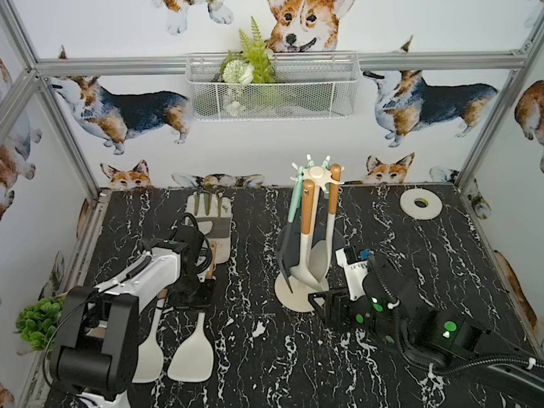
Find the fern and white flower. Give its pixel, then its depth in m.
(253, 65), 0.831 m
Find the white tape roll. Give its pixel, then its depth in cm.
(433, 209), 118.2 cm
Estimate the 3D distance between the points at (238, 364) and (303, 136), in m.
0.65
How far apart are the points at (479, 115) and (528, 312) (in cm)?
54.2
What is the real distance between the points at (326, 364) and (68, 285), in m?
0.72
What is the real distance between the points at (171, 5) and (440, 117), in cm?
76.7
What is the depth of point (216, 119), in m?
0.92
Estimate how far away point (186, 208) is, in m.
1.19
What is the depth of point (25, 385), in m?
0.90
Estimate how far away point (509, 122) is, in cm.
105.3
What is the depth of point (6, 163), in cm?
84.3
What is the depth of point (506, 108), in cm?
103.3
